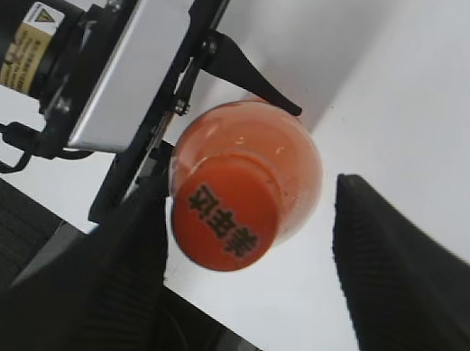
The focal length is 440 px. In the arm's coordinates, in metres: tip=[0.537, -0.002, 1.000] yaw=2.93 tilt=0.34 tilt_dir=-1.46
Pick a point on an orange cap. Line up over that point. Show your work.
Orange cap: at (227, 202)
Where the gripper would land: (252, 211)
Offset right in the picture: about -0.006 m
Offset up in the picture: about 0.005 m
Picture right, in the arm's axes = (cos(yaw), sin(yaw)) = (cos(2.93), sin(2.93)) = (-0.978, 0.210)
Picture up, in the arm's axes = (-sin(yaw), cos(yaw)) = (-0.210, -0.978)
Move = offset right * picture right + offset up * picture up = -0.006 * (-0.978, 0.210) + 0.005 * (-0.210, -0.978) = (0.005, -0.006) m
Target = tip + move = (0.537, -0.002) + (0.005, -0.006) = (0.542, -0.008) m
Distance to move = sqrt(0.005^2 + (-0.006)^2) = 0.008 m
Lined up to begin with (within 0.02 m)? 0.008 < 0.02, so yes
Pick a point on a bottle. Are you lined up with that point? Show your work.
Bottle: at (247, 170)
Where the gripper would land: (252, 211)
Offset right in the picture: about -0.001 m
Offset up in the picture: about 0.012 m
Picture right, in the arm's axes = (cos(yaw), sin(yaw)) = (cos(2.93), sin(2.93)) = (-0.978, 0.210)
Picture up, in the arm's axes = (-sin(yaw), cos(yaw)) = (-0.210, -0.978)
Move = offset right * picture right + offset up * picture up = -0.001 * (-0.978, 0.210) + 0.012 * (-0.210, -0.978) = (-0.002, -0.012) m
Target = tip + move = (0.537, -0.002) + (-0.002, -0.012) = (0.535, -0.014) m
Distance to move = sqrt((-0.002)^2 + (-0.012)^2) = 0.012 m
Lined up (within 0.02 m)? 0.012 < 0.02, so yes
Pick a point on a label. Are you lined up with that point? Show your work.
Label: at (42, 20)
Where the gripper would land: (252, 211)
Offset right in the picture: about -0.115 m
Offset up in the picture: about 0.064 m
Picture right, in the arm's axes = (cos(yaw), sin(yaw)) = (cos(2.93), sin(2.93)) = (-0.978, 0.210)
Picture up, in the arm's axes = (-sin(yaw), cos(yaw)) = (-0.210, -0.978)
Move = offset right * picture right + offset up * picture up = -0.115 * (-0.978, 0.210) + 0.064 * (-0.210, -0.978) = (0.099, -0.087) m
Target = tip + move = (0.537, -0.002) + (0.099, -0.087) = (0.636, -0.089) m
Distance to move = sqrt(0.099^2 + (-0.087)^2) = 0.132 m
Lined up (within 0.02 m)? 0.132 >= 0.02, so no
